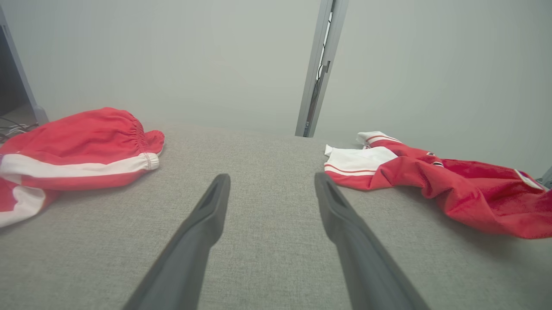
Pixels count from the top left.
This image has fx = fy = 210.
[request] In this picture, how far from the camera is the garment at (431,176)? Don't guess: give "unknown" if it isn't shown.
[reply] The depth is 25.6cm.
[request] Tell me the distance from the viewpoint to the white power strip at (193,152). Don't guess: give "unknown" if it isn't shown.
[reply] unknown
